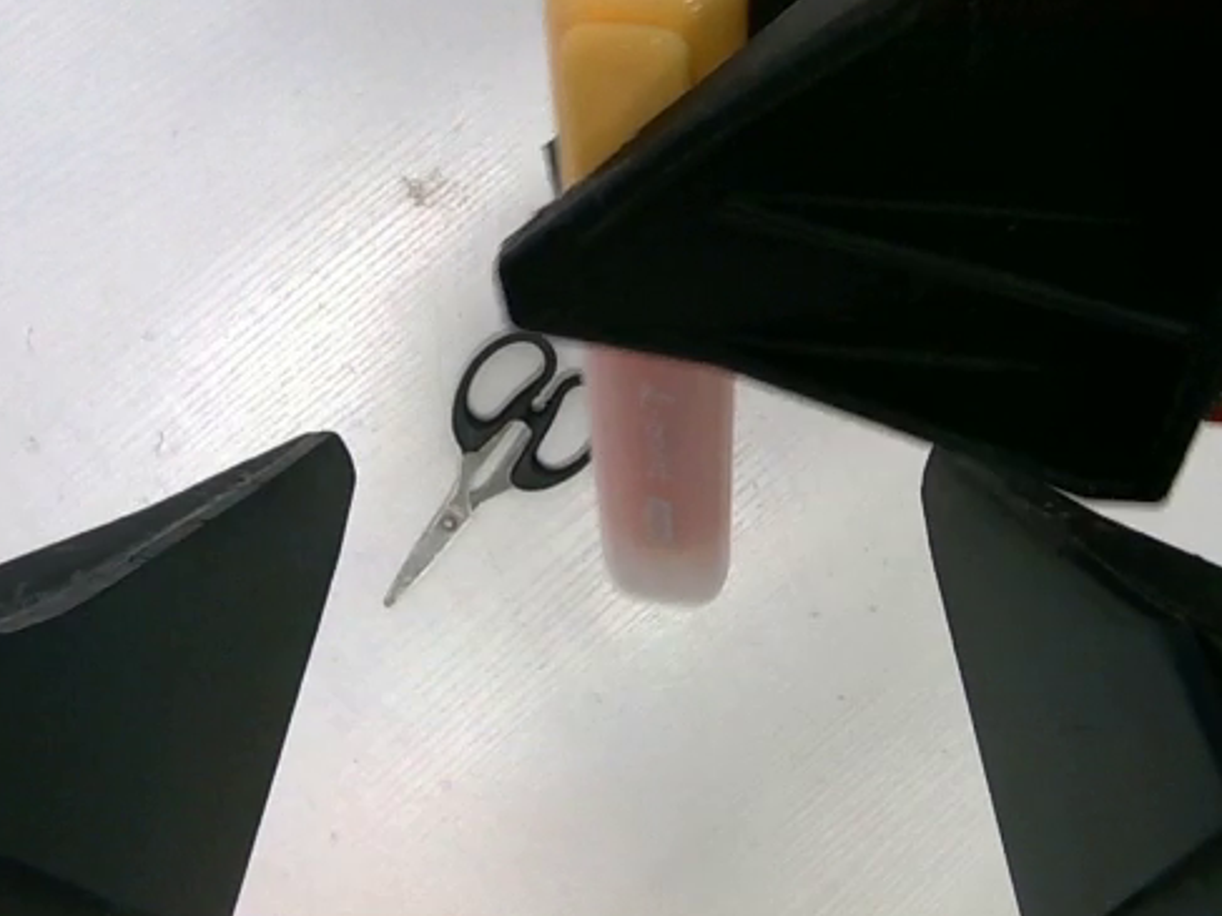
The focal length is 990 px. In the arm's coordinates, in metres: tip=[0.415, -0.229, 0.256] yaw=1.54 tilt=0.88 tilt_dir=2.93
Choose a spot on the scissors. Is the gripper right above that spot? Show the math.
Scissors: pixel (500, 442)
Going straight down, the gripper lands at: (633, 455)
Offset right in the picture ≈ -0.012 m
Offset up in the picture ≈ -0.025 m
Picture right, in the arm's axes = (cos(yaw), sin(yaw)) = (cos(1.54), sin(1.54)) = (0.031, 1.000)
Picture up, in the arm's axes = (-sin(yaw), cos(yaw)) = (-1.000, 0.031)
Move = offset right · picture right + offset up · picture up = -0.012 · (0.031, 1.000) + (-0.025) · (-1.000, 0.031) = (0.025, -0.013) m
Goal = tip + move = (0.415, -0.229) + (0.025, -0.013) = (0.440, -0.242) m
Distance to move = √(0.025² + (-0.013)²) = 0.028 m
Lined up (within 0.02 m)? 0.028 ≥ 0.02, so no
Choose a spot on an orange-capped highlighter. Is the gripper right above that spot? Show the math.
Orange-capped highlighter: pixel (646, 16)
Going straight down, the gripper lands at: (633, 455)
Offset right in the picture ≈ -0.006 m
Offset up in the picture ≈ 0.054 m
Picture right, in the arm's axes = (cos(yaw), sin(yaw)) = (cos(1.54), sin(1.54)) = (0.031, 1.000)
Picture up, in the arm's axes = (-sin(yaw), cos(yaw)) = (-1.000, 0.031)
Move = offset right · picture right + offset up · picture up = -0.006 · (0.031, 1.000) + 0.054 · (-1.000, 0.031) = (-0.054, -0.004) m
Goal = tip + move = (0.415, -0.229) + (-0.054, -0.004) = (0.361, -0.233) m
Distance to move = √((-0.054)² + (-0.004)²) = 0.054 m
Lined up (within 0.02 m)? 0.054 ≥ 0.02, so no
